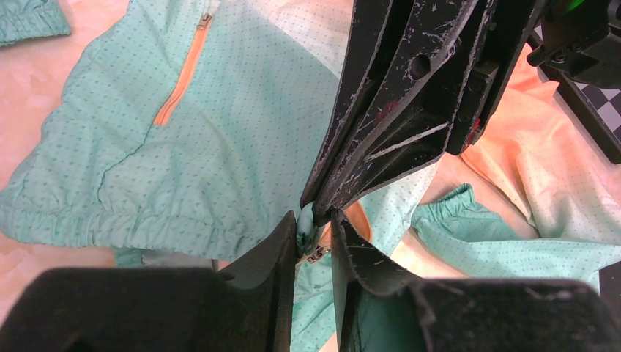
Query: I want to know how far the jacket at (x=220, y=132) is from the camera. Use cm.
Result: 29.6
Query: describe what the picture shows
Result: A black gripper pinches a mint green garment with an orange zipper, with more mint and peach fabric lying around it on a pale pinkish surface.
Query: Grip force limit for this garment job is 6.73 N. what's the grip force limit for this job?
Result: The grip force limit is 6.73 N.
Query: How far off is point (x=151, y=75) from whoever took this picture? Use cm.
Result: 28.9
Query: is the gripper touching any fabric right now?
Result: Yes, its finger tips are pinching a bit of the mint green fabric.
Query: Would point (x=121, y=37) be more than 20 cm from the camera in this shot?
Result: yes
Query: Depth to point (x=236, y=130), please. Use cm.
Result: 30.2
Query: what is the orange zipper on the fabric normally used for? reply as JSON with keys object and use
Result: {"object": "zipper", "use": "opening and closing a gap in fabric, such as a pocket"}
